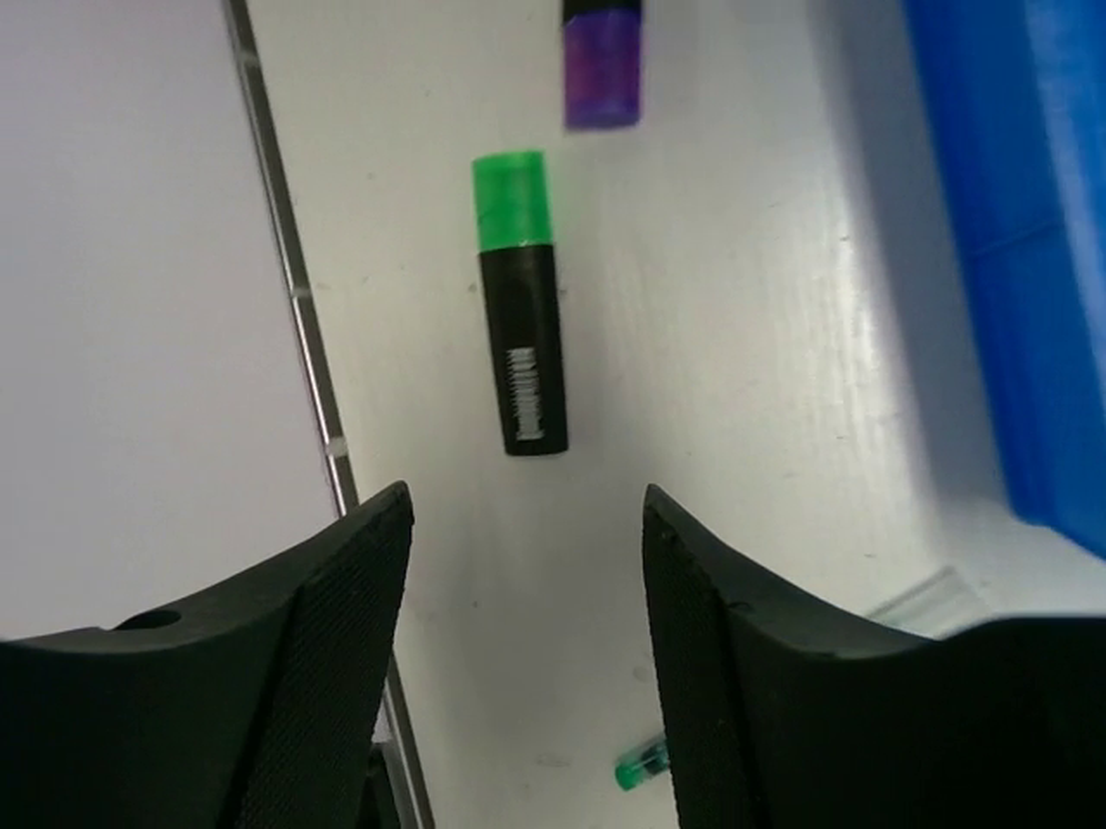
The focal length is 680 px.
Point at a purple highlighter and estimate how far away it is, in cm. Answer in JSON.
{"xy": [600, 26], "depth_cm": 21.5}
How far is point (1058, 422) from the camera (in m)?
0.162
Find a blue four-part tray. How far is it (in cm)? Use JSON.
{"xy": [1011, 69], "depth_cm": 14.4}
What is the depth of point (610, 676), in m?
0.255
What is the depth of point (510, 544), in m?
0.260
